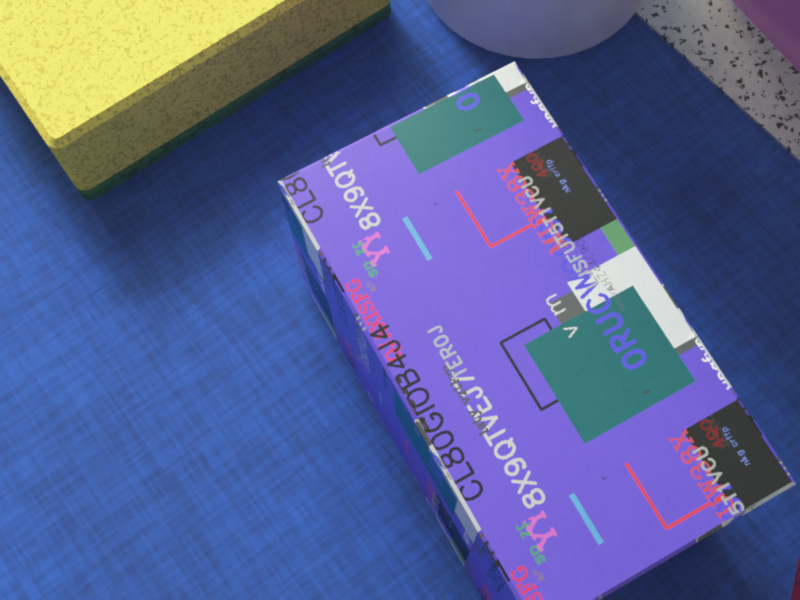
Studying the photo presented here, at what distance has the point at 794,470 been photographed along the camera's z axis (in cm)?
31.8

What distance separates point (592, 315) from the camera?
0.842 feet

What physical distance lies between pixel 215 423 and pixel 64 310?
56 mm

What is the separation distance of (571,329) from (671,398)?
26 mm

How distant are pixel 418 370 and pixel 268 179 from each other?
11.5cm

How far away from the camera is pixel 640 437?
0.813 feet

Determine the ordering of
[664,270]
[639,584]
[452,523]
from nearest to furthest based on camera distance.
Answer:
[452,523] → [639,584] → [664,270]

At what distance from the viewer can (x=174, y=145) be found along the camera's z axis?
0.347 meters

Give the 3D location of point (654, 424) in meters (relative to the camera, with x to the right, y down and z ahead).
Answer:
(0.054, 0.027, 0.249)

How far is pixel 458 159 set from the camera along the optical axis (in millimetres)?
269

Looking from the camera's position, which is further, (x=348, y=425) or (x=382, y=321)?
(x=348, y=425)

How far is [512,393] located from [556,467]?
0.018m

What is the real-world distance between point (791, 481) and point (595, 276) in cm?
6.0

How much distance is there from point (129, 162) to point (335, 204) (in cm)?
9.9

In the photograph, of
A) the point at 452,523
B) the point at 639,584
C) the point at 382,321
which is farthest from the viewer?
the point at 639,584

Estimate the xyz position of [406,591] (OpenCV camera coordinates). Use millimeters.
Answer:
(2, 77, 309)

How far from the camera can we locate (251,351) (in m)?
0.330

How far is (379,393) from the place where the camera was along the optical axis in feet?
0.958

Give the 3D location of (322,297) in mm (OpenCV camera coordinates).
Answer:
(-20, -1, 307)

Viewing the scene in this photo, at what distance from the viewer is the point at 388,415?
11.76 inches

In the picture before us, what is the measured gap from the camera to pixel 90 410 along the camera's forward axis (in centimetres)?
32.5

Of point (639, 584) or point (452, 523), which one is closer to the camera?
point (452, 523)

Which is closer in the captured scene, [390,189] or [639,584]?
[390,189]
